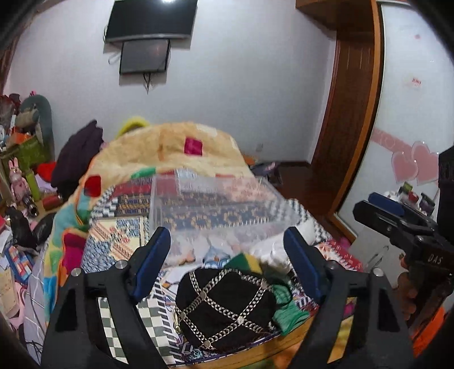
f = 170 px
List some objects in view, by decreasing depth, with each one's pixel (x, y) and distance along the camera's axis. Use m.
1. brown wooden door: [343, 123]; 1.596 m
2. black monitor: [147, 56]; 0.979 m
3. yellow floral blanket: [206, 151]; 0.783 m
4. green cloth: [150, 171]; 0.549 m
5. clear plastic box: [227, 216]; 0.382 m
6. green cloth: [287, 318]; 0.165 m
7. black bag with chains: [224, 309]; 0.142 m

